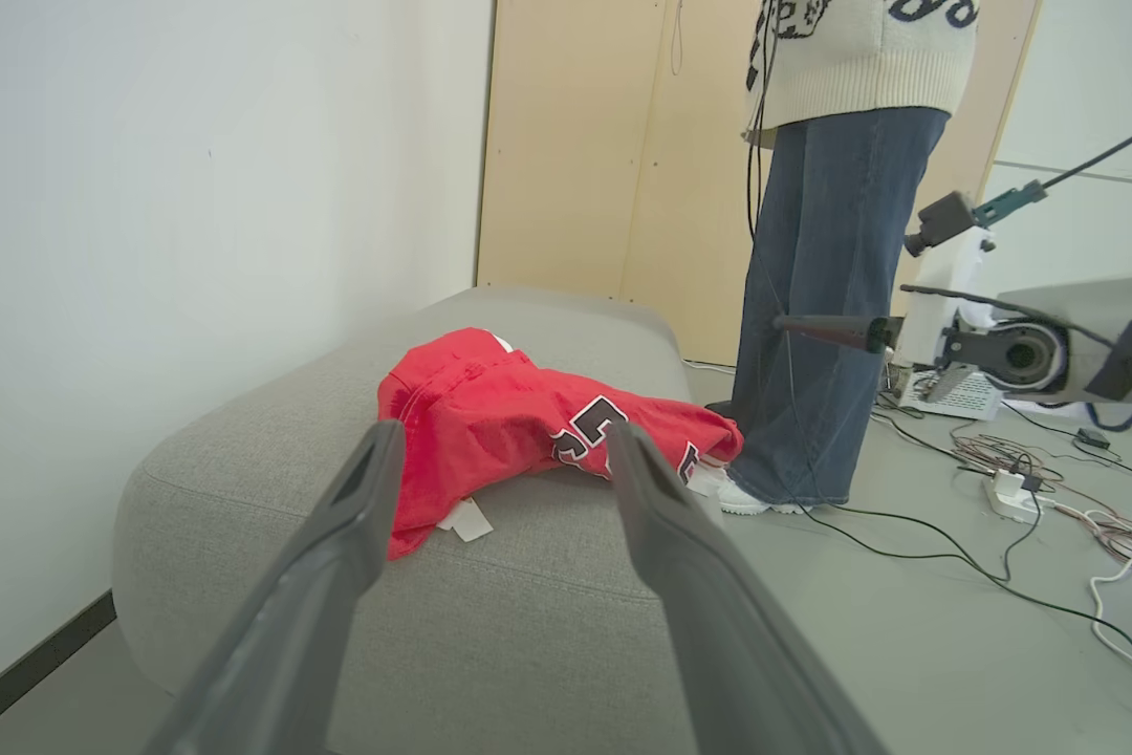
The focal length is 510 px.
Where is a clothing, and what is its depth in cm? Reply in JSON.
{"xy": [848, 158], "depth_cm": 85.2}
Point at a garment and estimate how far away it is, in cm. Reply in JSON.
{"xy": [503, 417], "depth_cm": 38.0}
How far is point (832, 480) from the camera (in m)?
1.033
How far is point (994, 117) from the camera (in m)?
1.517
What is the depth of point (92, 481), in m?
0.610
